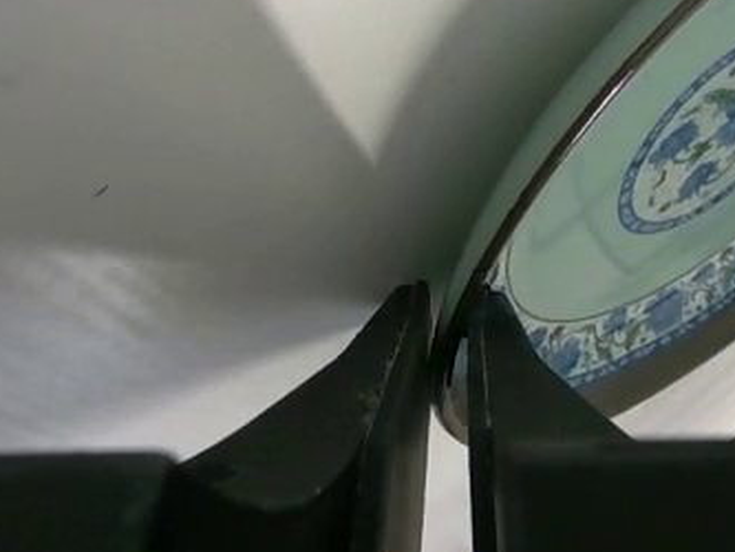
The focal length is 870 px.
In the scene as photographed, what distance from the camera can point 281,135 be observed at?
107 mm

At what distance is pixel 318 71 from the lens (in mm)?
102

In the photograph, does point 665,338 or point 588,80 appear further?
point 665,338

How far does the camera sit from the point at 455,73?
0.374 ft

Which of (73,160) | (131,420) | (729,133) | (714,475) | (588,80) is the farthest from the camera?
(729,133)

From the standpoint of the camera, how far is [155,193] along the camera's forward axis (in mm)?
104

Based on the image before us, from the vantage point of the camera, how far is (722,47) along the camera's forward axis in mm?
138

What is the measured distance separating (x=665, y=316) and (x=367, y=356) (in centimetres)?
12.9

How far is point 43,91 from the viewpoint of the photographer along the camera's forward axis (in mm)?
86

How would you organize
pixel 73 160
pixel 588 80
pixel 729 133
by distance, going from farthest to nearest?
pixel 729 133 > pixel 588 80 > pixel 73 160

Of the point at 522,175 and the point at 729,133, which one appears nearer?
the point at 522,175

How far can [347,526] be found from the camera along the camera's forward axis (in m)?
0.06

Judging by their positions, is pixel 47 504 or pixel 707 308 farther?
pixel 707 308

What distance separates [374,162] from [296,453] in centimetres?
5.1

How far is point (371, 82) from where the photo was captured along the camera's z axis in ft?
0.35

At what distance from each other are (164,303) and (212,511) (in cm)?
8.0

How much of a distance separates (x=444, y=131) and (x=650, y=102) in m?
0.04

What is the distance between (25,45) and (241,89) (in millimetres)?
24

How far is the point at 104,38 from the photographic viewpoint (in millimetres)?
85

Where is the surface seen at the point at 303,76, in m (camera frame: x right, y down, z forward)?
(-0.007, -0.023, 0.101)

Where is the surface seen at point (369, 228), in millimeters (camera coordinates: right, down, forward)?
(1, -7, 131)

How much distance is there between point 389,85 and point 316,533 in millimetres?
71

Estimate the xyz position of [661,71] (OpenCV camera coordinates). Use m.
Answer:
(0.048, -0.033, 0.135)
